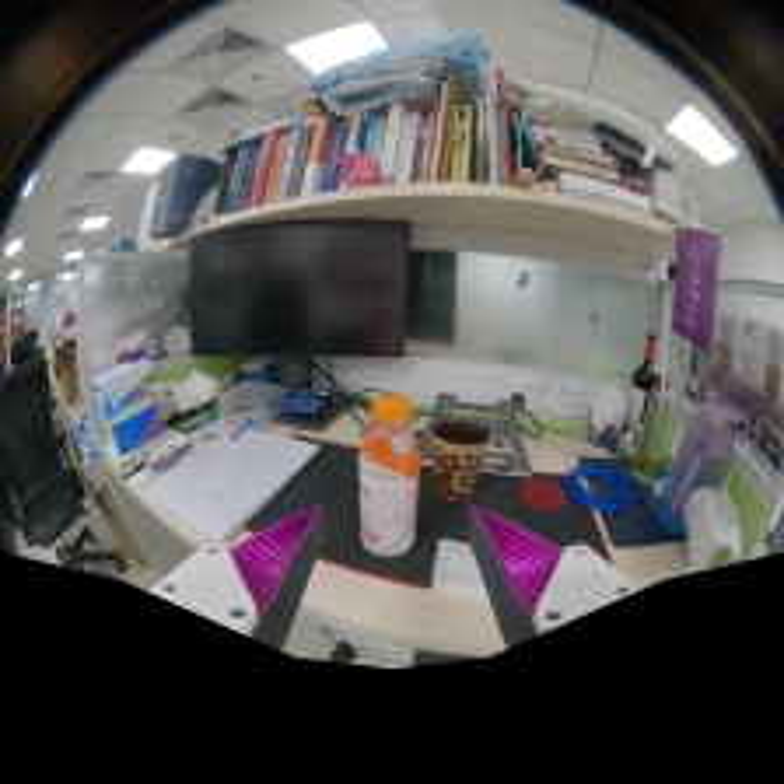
### Where the dark monitor at pixel (330,288) currently is, that's where the orange-capped bottle at pixel (390,460) should go; what's the move in the camera's left/right, up/down and forward/back directions?
A) left 137 millimetres, then up 294 millimetres, then forward 358 millimetres
B) left 137 millimetres, then down 294 millimetres, then forward 358 millimetres
C) right 137 millimetres, then up 294 millimetres, then forward 358 millimetres
D) right 137 millimetres, then down 294 millimetres, then forward 358 millimetres
A) left 137 millimetres, then up 294 millimetres, then forward 358 millimetres

### To get to the dark monitor, does the orange cap at pixel (390,411) need to travel up or down in the frame?
A) down
B) up
B) up

### Given a maximum jaw aperture of 80 millimetres, is the orange-capped bottle narrow enough to be grasped between the jaws?
A) Yes
B) No
A) Yes

### The orange cap at pixel (390,411) is fixed in place. Closer to the camera or farther from it: which way does the dark monitor have to go to reach it?
A) farther
B) closer
B) closer

